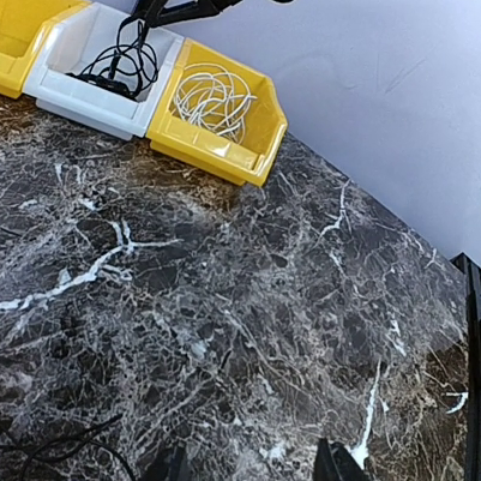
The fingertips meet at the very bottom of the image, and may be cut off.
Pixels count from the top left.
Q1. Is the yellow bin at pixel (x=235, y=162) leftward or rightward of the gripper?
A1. left

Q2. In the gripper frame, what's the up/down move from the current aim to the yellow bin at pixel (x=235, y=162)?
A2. up by 0.5 cm

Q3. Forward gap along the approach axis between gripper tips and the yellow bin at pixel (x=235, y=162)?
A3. approx. 31.0 cm

